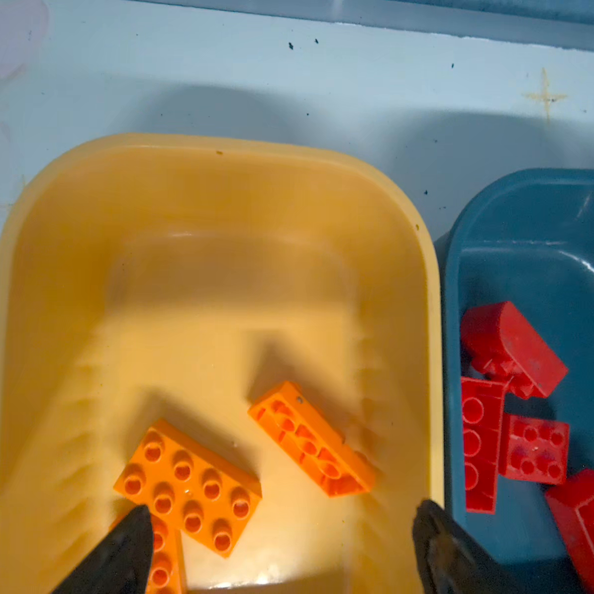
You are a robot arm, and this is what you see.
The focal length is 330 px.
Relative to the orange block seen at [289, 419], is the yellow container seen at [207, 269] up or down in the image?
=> Up
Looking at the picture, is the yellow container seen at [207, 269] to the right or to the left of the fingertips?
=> Left
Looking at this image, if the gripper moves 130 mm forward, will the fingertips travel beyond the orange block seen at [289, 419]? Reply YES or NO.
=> YES
